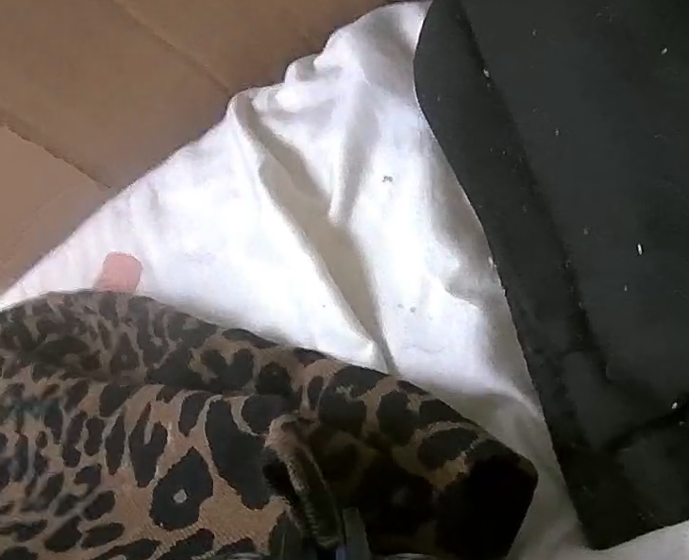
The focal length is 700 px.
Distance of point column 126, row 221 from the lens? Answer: The camera is separated from point column 126, row 221 by 387 millimetres.
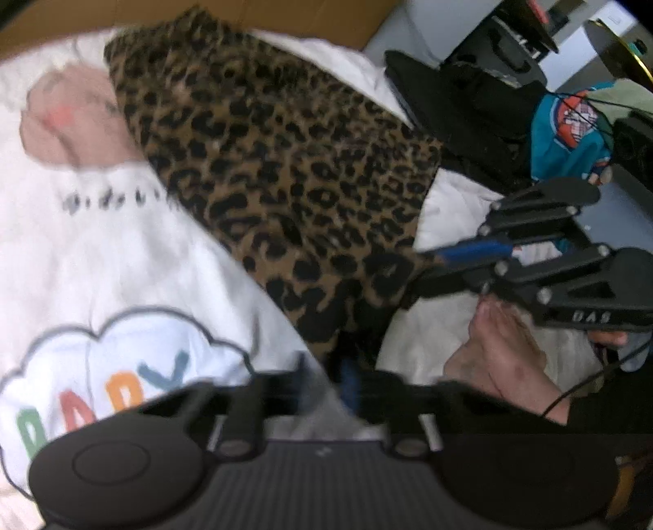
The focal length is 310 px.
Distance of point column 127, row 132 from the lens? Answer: The camera is separated from point column 127, row 132 by 181 millimetres.
